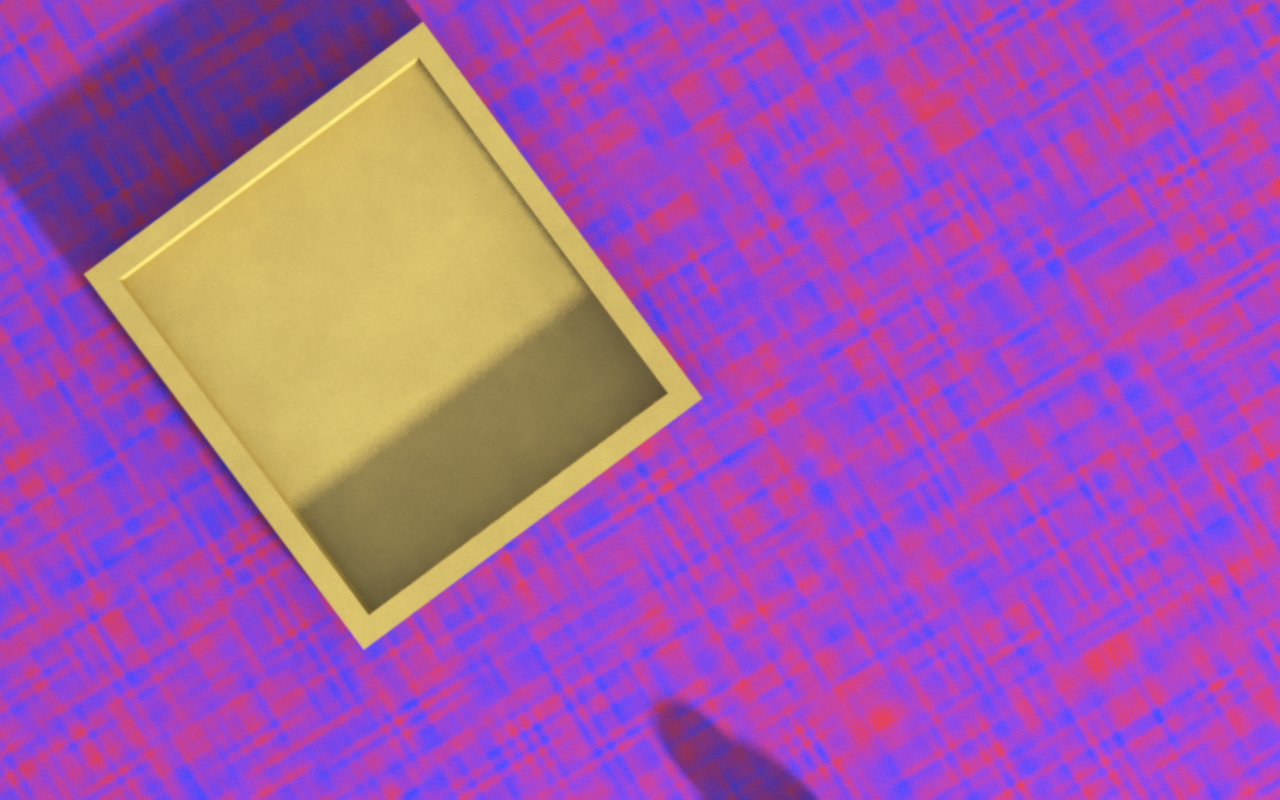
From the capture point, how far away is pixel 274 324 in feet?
4.04

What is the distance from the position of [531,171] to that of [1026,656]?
0.556 ft

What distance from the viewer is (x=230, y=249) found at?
1.23 metres

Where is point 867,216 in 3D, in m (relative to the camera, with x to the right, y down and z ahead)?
(0.055, -0.045, 1.233)

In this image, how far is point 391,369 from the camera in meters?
1.23

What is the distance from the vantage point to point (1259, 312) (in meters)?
1.23

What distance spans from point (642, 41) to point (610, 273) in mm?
57

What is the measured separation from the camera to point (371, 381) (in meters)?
1.23

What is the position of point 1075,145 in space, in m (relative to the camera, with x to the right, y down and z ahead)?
(0.106, -0.062, 1.233)

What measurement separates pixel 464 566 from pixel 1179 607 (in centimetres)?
17.5

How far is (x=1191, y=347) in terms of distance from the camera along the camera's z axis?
4.048 feet

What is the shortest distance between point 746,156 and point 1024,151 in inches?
2.67

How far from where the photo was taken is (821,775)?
123.6 centimetres

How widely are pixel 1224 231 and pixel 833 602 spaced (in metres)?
0.13

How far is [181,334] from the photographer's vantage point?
123.0 centimetres

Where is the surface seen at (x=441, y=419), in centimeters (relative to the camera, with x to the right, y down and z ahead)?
(-4.8, 0.5, 123.1)

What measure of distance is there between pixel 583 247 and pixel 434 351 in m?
0.05

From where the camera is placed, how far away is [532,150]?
123.2 centimetres
